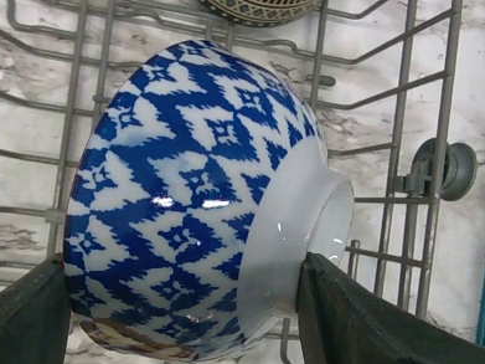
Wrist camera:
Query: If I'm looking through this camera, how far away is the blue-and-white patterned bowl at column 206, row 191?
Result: 122 millimeters
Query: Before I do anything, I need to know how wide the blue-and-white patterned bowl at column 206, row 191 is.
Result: 93 millimeters
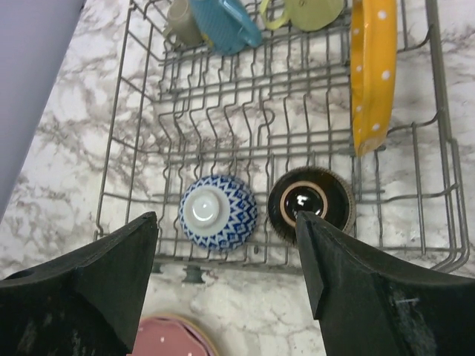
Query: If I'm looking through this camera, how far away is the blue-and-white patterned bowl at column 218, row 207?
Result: 372 millimeters
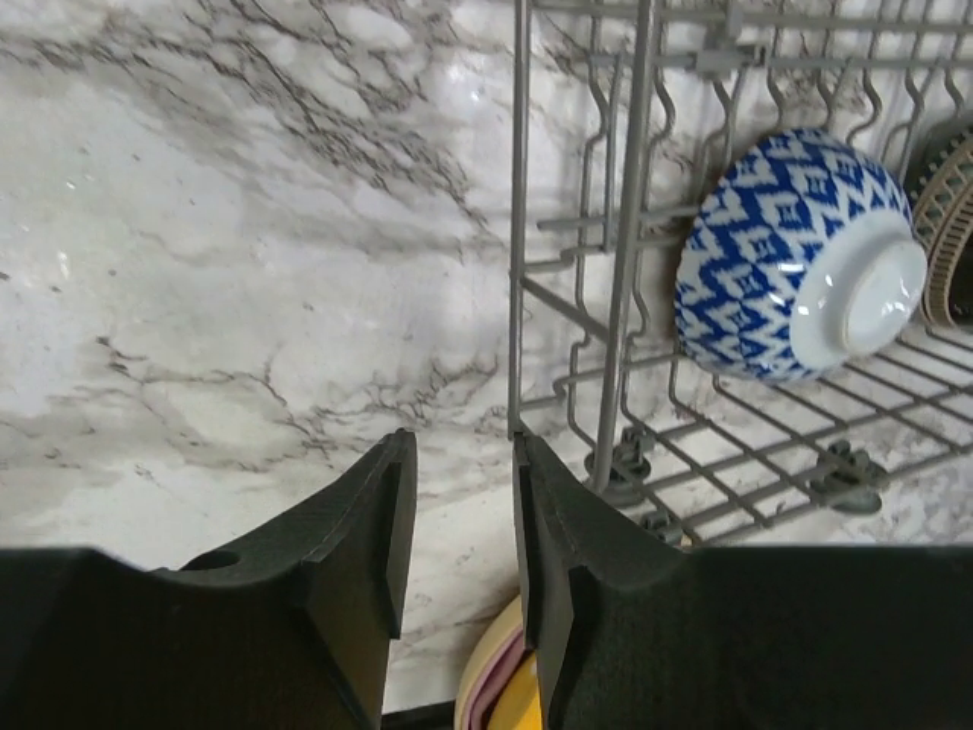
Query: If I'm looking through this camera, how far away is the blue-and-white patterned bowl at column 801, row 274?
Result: 227 millimeters
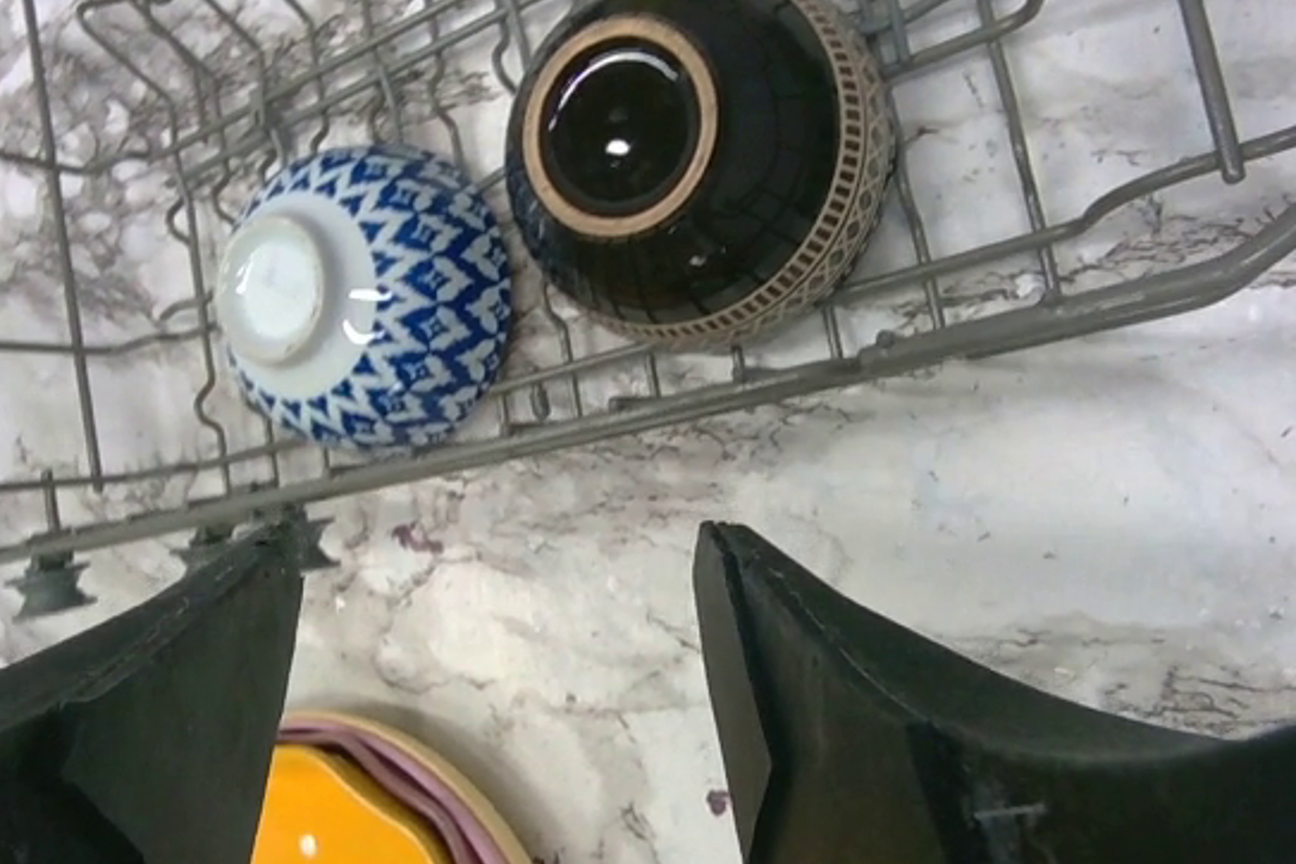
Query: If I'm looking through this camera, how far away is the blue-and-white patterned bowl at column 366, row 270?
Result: 295 millimeters
